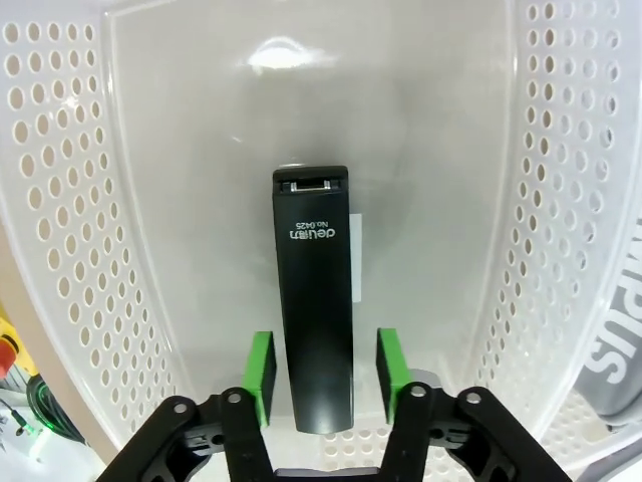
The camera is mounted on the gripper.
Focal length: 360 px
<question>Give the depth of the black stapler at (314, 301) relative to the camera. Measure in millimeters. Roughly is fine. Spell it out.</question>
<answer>one hundred thirty-four millimetres</answer>
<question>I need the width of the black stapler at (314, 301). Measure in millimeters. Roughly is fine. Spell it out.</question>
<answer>twenty-six millimetres</answer>
